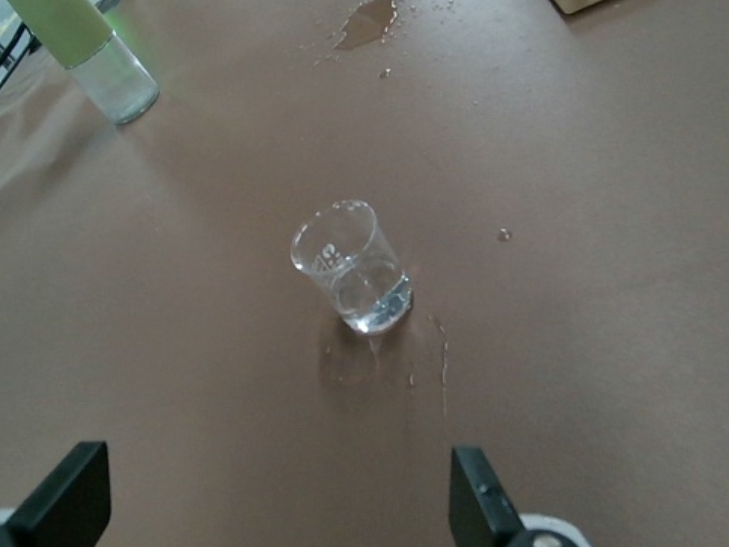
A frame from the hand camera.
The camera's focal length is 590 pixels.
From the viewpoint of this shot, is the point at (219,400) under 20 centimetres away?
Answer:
no
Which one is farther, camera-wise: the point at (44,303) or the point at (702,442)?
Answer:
the point at (44,303)
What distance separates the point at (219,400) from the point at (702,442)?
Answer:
24.1 centimetres
